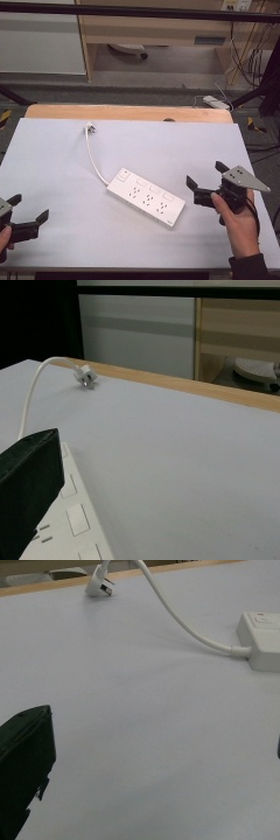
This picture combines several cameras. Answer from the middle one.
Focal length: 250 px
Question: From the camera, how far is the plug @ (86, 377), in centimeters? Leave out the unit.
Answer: 48.3

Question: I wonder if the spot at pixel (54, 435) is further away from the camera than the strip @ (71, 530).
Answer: no

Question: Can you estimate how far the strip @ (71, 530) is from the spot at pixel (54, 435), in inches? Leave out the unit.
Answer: 6.0

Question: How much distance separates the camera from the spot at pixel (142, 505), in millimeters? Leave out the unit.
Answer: 254

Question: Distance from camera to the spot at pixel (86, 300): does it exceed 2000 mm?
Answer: no

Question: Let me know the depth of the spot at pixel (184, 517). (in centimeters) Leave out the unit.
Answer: 23.8

